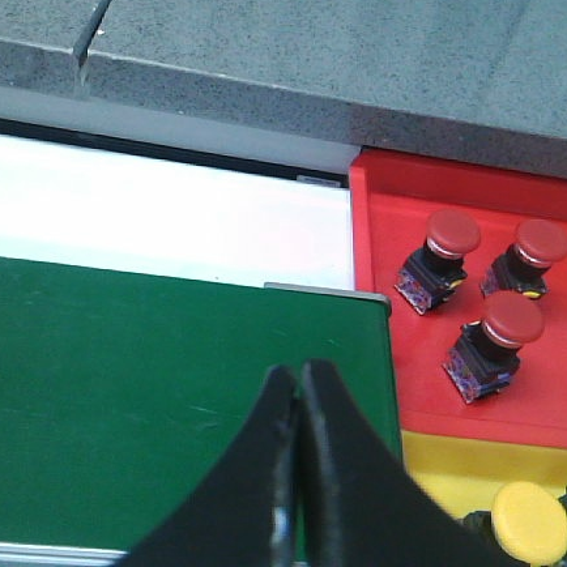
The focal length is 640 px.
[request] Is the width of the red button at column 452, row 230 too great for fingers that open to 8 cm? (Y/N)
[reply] N
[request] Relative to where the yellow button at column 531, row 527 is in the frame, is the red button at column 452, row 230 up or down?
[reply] up
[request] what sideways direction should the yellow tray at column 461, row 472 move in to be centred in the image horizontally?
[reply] left
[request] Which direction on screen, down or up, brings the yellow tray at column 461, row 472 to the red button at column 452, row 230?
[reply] up
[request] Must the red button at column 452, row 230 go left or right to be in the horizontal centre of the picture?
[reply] left
